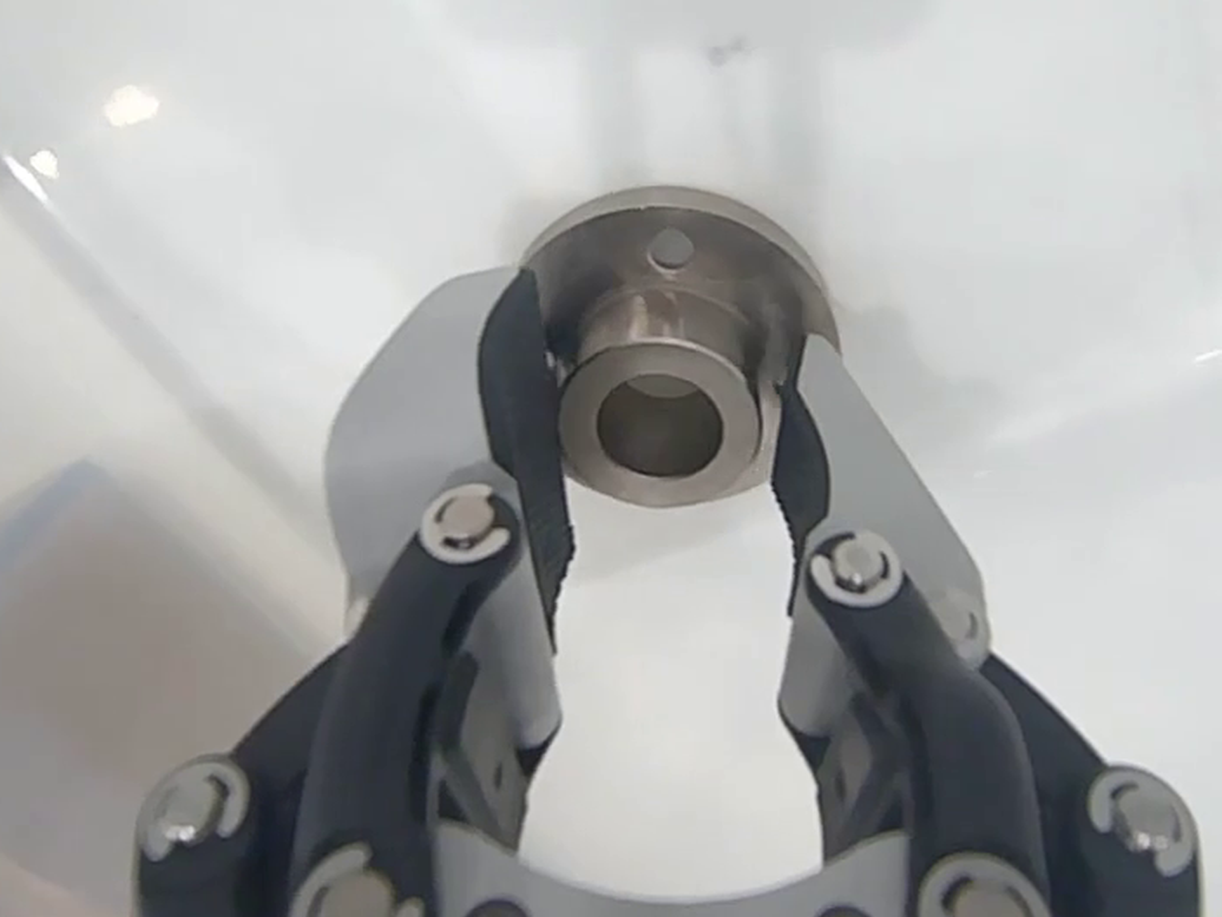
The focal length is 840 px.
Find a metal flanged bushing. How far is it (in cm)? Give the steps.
Position in the image: (676, 297)
Edge pixels: (661, 188), (719, 497)
Span in pixels = √((719 − 661)² + (497 − 188)²) = 314 px
True span ≈ 4.8 cm
Distance = focal length × true span ÷ span in pixels = 840 × 4.8 ÷ 314 = 12.8 cm
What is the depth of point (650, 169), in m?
0.125
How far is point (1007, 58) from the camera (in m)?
0.113
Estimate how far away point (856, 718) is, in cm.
8.1
